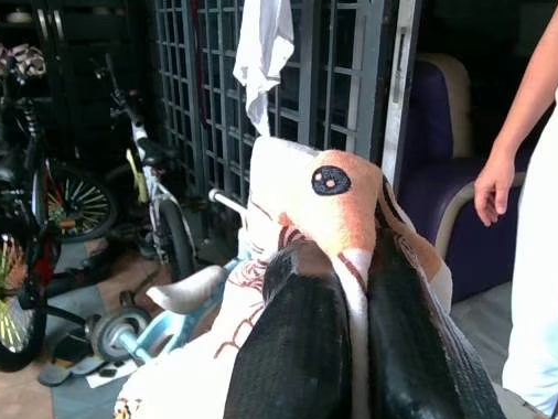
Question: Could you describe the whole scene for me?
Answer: A black gripper is at a pale cloth printed with an orange cartoon animal face. Behind it, bikes and other items crowd a tiled floor next to a dark metal grille. On the right, a person in white stands with one arm hanging down, near a purple seat.

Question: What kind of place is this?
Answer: It looks like a cluttered, tiled entrance or storage area beside a metal grille door.

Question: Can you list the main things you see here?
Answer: I see a cloth with a cartoon animal face, black gripper fingers, several bikes, a metal grille, a hanging white cloth, a purple seat and part of a person.

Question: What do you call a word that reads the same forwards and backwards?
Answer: A palindrome

Question: How far apart, point to point, are pixel (174, 331) and the animal-print cloth seen at (317, 202)?
Answer: roughly 118.0 cm

